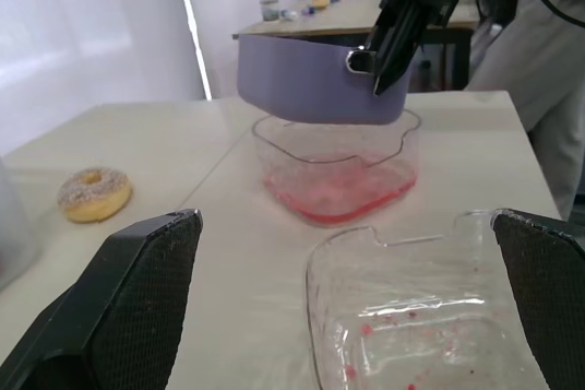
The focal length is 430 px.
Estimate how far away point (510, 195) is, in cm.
43.2
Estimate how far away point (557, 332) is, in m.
0.076
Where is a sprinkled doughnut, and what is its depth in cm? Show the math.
Location: (95, 193)
Edge pixels: (62, 210), (126, 178)
Apparent size = √((126 - 62)² + (210 - 178)²) = 72 px
Actual size ≈ 7.7 cm
Depth = focal length · actual size / apparent size = 430 · 7.7 / 72 = 46.0 cm
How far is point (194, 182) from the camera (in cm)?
52.3
